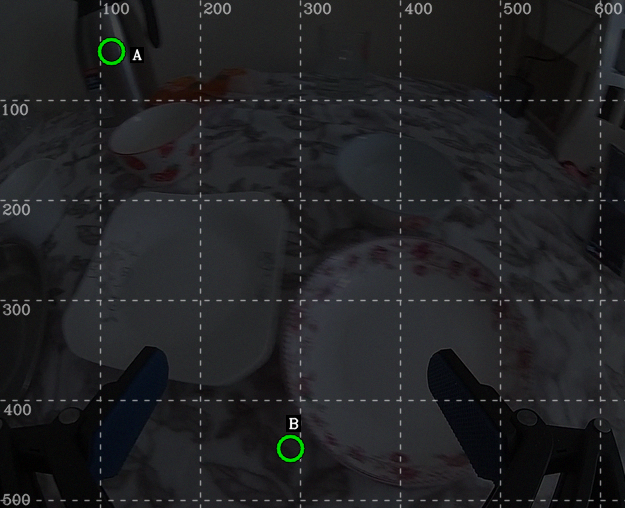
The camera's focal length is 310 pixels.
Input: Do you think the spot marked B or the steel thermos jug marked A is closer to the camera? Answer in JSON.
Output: {"value": "spot marked B"}
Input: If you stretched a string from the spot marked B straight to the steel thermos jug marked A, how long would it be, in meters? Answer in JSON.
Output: {"value_m": 0.551}
